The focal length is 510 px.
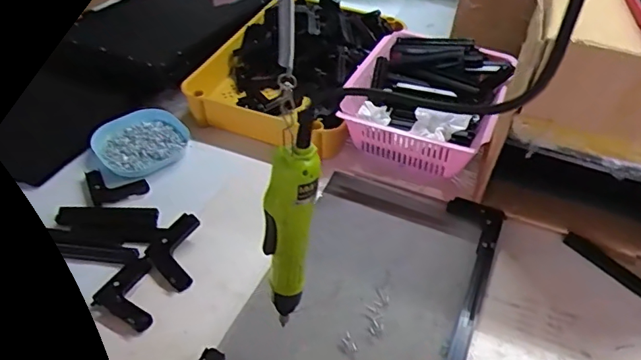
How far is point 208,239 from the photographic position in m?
0.651

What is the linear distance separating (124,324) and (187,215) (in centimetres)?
14.7

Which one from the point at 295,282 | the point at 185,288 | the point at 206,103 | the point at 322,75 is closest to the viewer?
the point at 295,282

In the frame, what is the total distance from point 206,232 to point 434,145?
12.76 inches

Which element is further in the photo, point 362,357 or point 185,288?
point 185,288

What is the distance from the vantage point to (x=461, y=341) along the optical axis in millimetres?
565

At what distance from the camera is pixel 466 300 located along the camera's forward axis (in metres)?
0.599

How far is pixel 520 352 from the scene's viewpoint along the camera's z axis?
56.4cm

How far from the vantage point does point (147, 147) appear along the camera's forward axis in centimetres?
77.7

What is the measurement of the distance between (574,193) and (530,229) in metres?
0.081

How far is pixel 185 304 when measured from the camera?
0.593 m

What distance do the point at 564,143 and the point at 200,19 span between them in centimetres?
70.3

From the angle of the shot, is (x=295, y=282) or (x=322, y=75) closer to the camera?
(x=295, y=282)

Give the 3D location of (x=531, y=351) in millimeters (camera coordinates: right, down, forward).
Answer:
(234, 190, 566)

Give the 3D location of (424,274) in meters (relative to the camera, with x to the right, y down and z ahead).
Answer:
(0.126, 0.115, 0.619)

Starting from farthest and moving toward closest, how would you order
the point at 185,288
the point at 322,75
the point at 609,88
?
the point at 322,75, the point at 185,288, the point at 609,88

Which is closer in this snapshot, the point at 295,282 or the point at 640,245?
the point at 295,282

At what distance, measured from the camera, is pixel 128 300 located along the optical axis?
593 millimetres

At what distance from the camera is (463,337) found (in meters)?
0.568

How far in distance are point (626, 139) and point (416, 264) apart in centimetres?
27.4

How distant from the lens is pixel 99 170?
741 millimetres

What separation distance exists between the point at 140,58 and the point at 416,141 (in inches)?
18.22

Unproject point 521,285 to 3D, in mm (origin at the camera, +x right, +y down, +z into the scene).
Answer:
(245, 128, 621)
